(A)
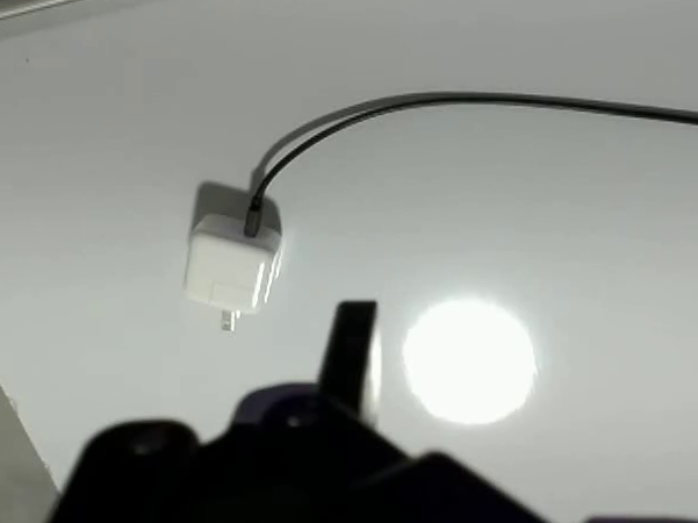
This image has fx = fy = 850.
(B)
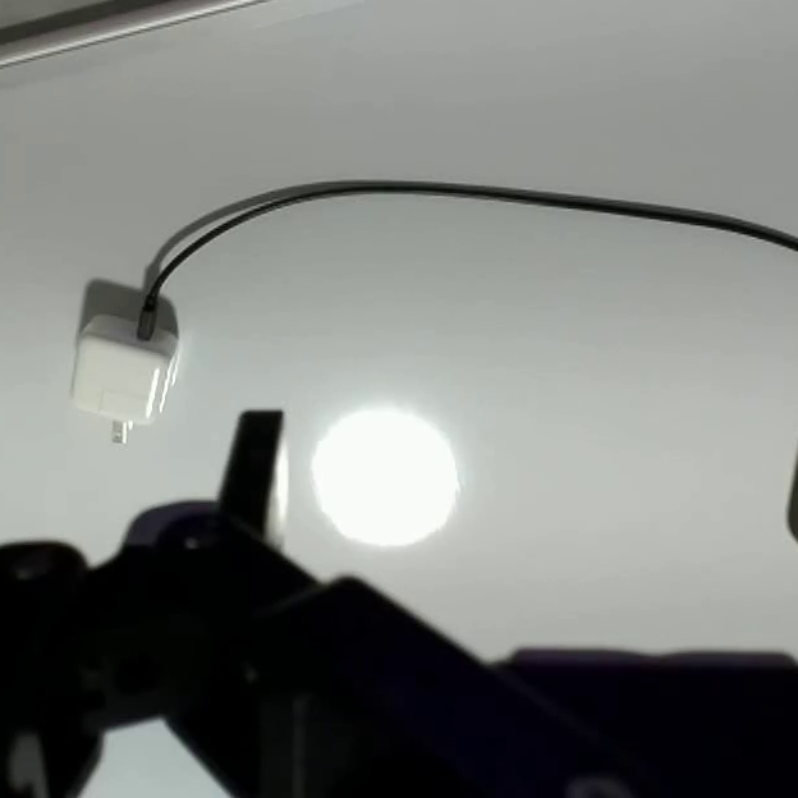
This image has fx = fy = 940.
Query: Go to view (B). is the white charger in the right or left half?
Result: Left
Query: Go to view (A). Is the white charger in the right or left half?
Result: Left
